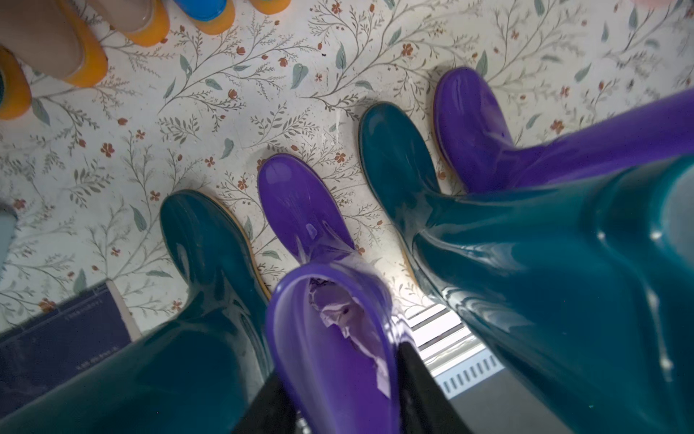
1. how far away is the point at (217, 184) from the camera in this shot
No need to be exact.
32 cm
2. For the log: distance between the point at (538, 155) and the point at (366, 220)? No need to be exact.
19 cm
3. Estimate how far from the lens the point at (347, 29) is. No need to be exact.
32 cm
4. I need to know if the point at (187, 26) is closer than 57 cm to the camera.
yes
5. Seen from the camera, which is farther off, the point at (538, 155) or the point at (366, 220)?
the point at (366, 220)
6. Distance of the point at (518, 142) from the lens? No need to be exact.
34 cm
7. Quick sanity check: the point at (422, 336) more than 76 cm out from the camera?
no
